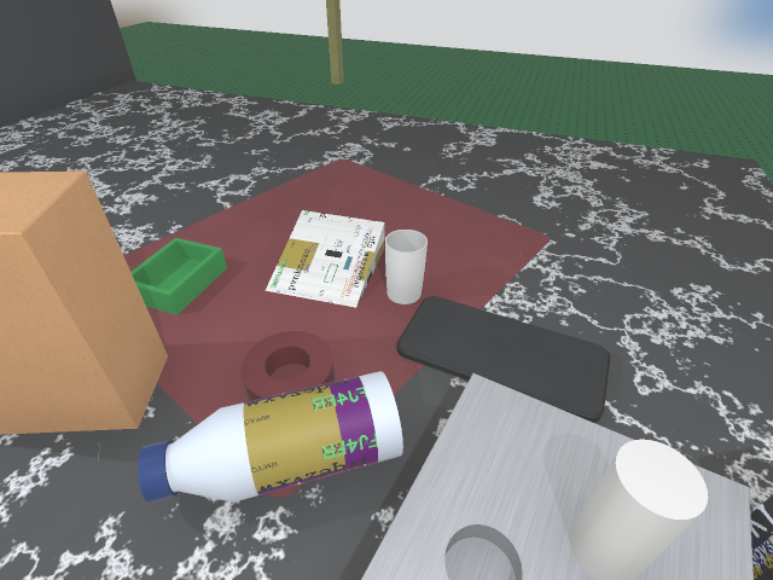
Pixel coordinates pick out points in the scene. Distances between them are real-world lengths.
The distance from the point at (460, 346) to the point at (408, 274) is 7.3 centimetres.
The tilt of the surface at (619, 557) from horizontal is 90 degrees.
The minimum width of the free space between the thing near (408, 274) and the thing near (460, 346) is 0.7 centimetres.
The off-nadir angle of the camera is 50 degrees.
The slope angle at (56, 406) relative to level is 90 degrees.
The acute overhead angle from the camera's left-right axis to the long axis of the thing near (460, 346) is 25 degrees.
